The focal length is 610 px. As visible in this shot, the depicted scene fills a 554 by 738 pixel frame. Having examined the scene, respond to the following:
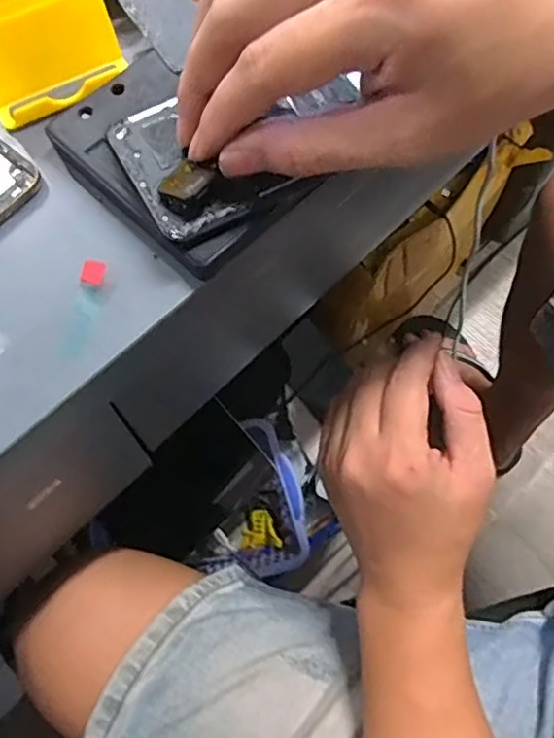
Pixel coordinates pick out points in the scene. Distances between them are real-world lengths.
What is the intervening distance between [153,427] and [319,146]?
0.541m

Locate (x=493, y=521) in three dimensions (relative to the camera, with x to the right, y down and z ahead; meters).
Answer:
(0.321, 0.226, 0.953)

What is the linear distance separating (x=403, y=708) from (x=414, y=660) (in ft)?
0.077

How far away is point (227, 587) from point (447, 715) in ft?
0.533

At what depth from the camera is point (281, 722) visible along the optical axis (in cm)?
38.2

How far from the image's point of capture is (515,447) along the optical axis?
0.950 metres

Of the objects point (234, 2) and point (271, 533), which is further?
point (271, 533)

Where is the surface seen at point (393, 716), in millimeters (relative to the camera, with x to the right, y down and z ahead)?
(60, 183, 343)

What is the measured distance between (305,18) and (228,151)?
5.7 cm

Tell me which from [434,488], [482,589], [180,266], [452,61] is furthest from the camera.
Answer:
[482,589]

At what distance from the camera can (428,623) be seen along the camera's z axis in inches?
13.82

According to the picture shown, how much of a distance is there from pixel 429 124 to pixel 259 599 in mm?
352

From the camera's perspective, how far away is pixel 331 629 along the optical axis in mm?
440

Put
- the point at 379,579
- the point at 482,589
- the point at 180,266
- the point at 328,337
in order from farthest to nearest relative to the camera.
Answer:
1. the point at 482,589
2. the point at 328,337
3. the point at 379,579
4. the point at 180,266

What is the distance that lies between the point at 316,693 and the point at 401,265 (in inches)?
20.78

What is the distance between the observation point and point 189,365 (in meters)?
0.732

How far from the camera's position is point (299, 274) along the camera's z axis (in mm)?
745

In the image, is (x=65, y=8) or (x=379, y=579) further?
(x=379, y=579)

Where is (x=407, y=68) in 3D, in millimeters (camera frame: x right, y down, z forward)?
(42, -97, 191)

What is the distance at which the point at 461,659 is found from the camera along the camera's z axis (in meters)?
0.355

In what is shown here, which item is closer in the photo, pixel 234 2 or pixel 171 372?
pixel 234 2

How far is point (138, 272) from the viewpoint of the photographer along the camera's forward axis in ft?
0.861

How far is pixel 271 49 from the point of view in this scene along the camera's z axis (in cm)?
19.6
